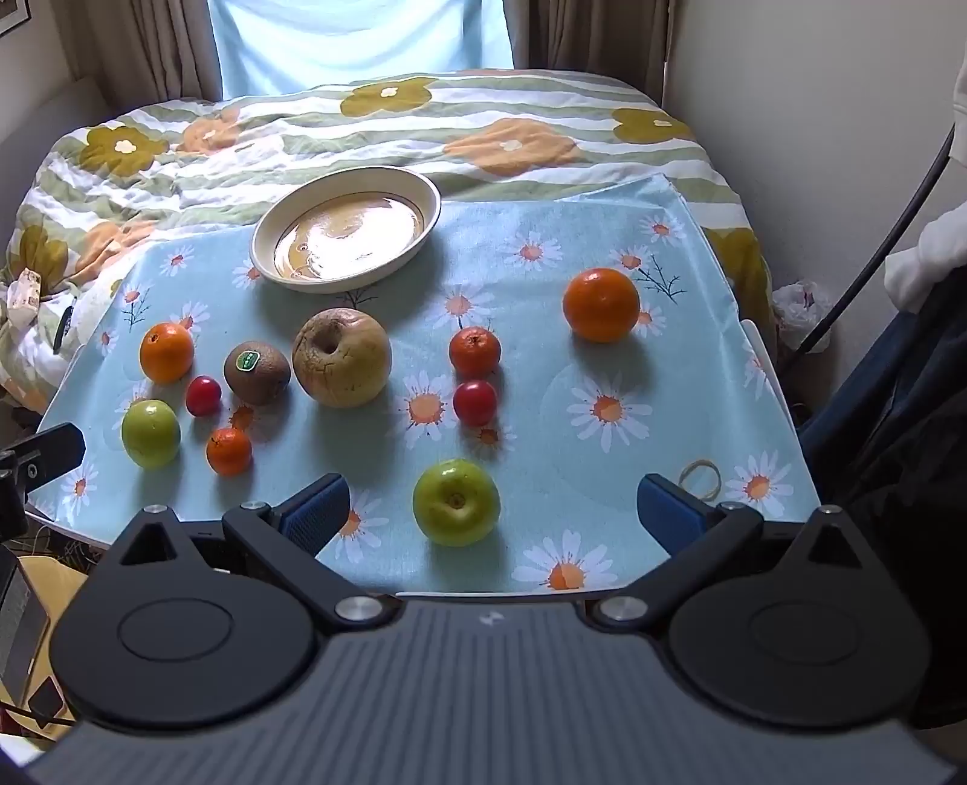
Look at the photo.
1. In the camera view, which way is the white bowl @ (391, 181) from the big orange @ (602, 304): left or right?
left
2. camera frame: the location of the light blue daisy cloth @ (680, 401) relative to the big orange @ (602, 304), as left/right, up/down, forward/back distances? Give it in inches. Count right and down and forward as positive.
[2.4, 2.9, 0.0]
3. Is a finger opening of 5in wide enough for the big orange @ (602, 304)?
yes
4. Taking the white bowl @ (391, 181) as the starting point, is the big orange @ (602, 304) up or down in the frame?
down
